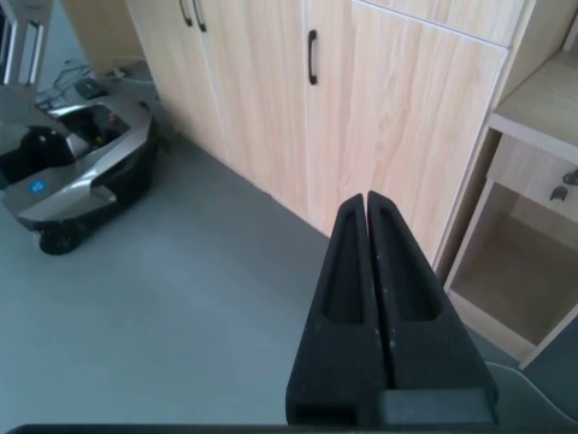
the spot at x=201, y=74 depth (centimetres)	108
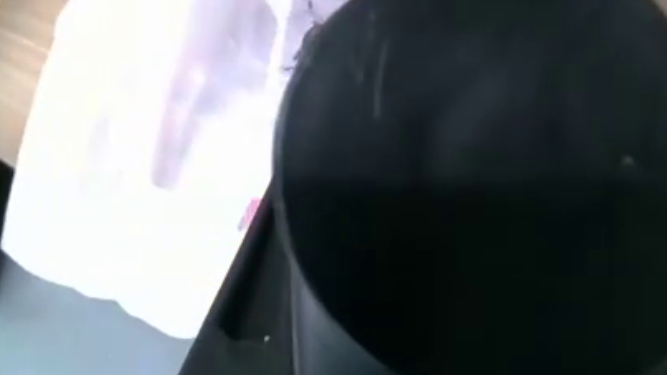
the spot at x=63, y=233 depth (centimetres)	38
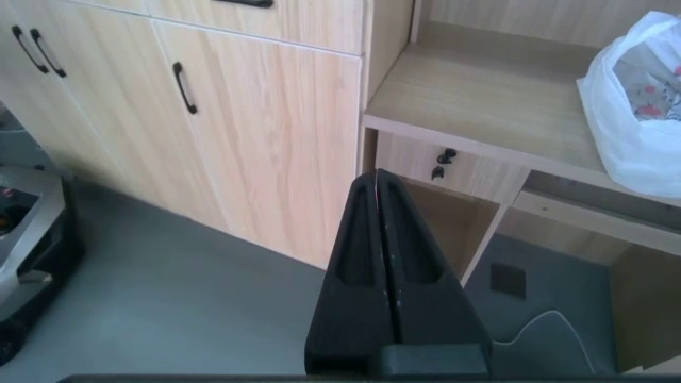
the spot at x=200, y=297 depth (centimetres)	96
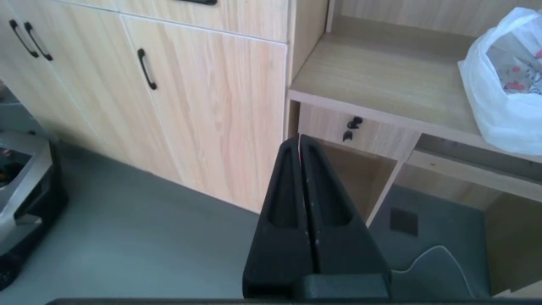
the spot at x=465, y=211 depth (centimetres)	103
